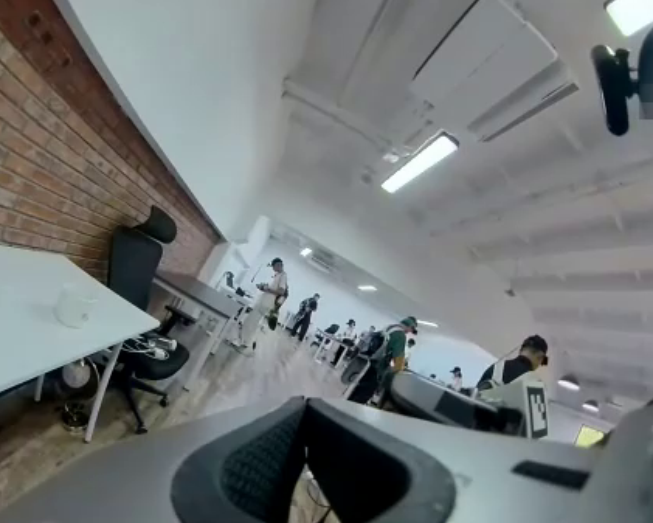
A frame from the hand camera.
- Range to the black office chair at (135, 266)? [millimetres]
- 1176 mm or so.
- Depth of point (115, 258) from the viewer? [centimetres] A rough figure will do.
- The depth is 98 cm.
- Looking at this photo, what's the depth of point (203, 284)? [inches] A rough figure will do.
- It's roughly 101 in from the lens.
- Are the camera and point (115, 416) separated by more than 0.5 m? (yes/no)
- Yes
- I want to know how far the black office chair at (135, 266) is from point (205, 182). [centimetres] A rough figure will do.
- 84 cm
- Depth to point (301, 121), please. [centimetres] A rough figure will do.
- Close to 283 cm.
